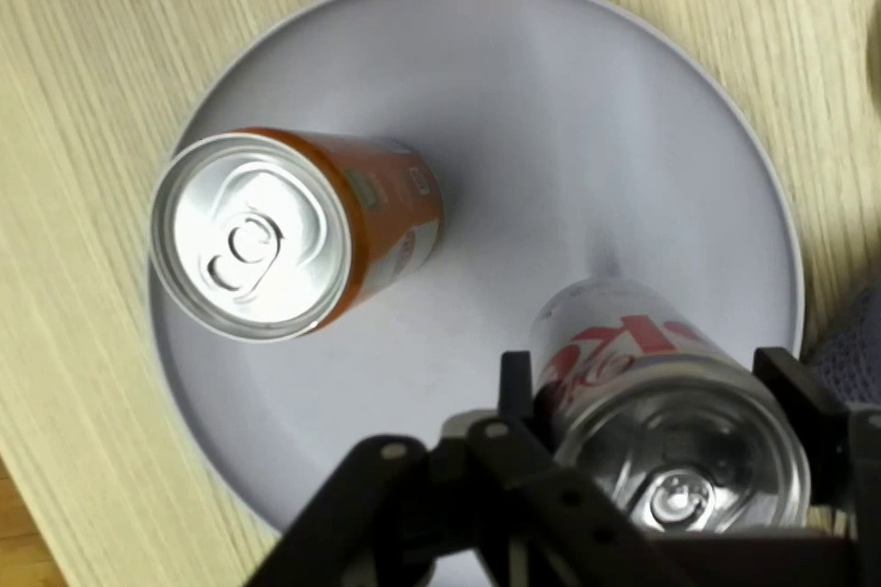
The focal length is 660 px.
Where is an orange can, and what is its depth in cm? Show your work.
Location: (297, 214)
Edges: (285, 339), (305, 132)
Size in the image = sqrt((305 - 285)^2 + (339 - 132)^2) = 208 px
True size ≈ 5.4 cm
Depth = focal length * true size / size in the image = 660 * 5.4 / 208 = 17.1 cm
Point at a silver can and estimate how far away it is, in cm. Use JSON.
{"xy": [673, 427], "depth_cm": 13.6}
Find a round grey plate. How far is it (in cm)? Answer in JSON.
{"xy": [577, 131], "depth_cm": 25.4}
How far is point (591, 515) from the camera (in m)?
0.09
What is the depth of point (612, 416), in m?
0.14
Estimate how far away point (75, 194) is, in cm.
27.7
